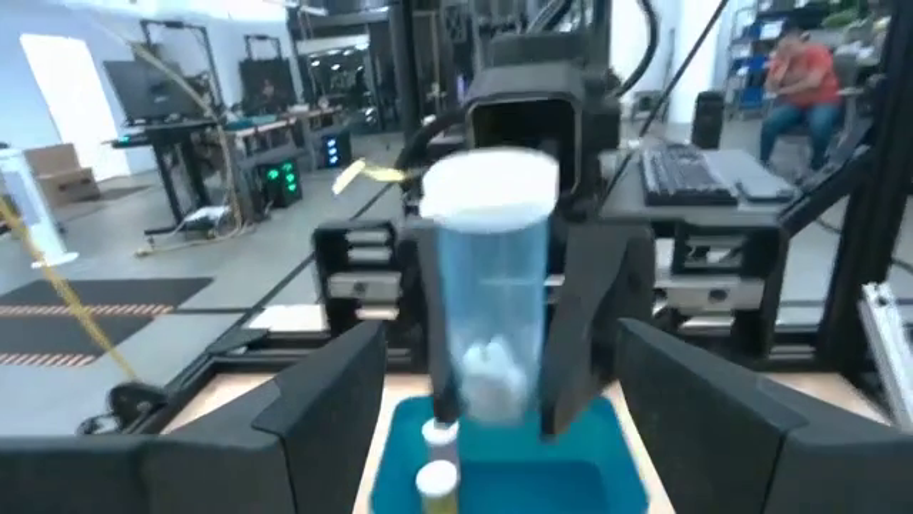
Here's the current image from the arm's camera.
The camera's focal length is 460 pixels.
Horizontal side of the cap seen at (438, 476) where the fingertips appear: right
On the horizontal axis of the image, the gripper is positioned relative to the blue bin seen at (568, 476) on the left.
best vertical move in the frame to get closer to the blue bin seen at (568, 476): down
